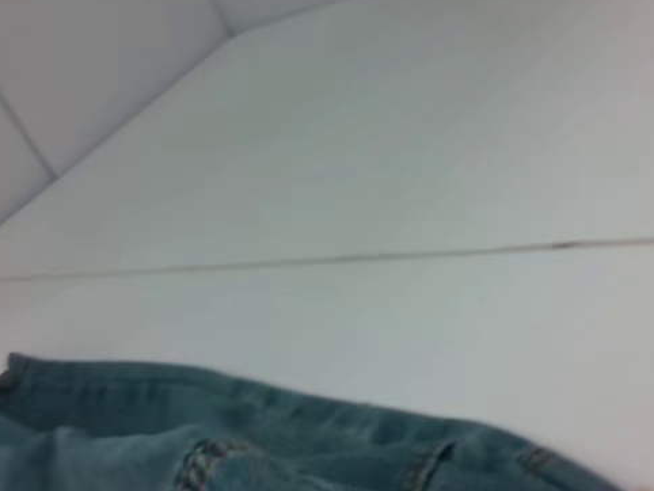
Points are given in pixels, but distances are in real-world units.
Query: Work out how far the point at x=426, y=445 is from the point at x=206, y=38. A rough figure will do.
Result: Approx. 0.97m.
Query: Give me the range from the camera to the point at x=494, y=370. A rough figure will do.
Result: Approx. 0.37m.
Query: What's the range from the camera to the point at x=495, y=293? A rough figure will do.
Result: Approx. 0.41m.
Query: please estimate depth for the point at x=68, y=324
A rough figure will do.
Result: Approx. 0.63m.
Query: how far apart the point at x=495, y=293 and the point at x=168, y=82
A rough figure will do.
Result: Approx. 0.83m.
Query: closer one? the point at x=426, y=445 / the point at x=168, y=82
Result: The point at x=426, y=445.
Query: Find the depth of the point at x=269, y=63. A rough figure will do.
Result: Approx. 1.02m.
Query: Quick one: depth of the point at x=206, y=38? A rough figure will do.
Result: Approx. 1.20m.
